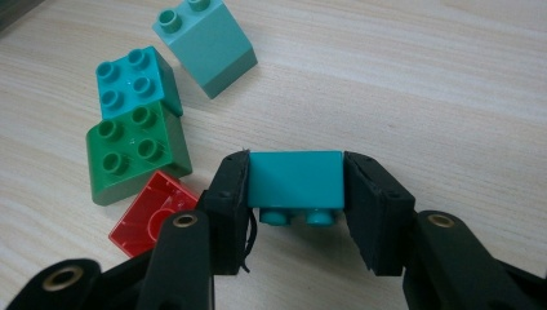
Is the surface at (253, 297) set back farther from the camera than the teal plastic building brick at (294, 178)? Yep
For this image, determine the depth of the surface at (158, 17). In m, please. Approx. 0.12 m
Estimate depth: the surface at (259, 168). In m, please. Approx. 0.09 m
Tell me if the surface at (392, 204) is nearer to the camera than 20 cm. Yep
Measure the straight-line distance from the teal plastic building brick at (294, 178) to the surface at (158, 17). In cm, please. Approx. 9 cm
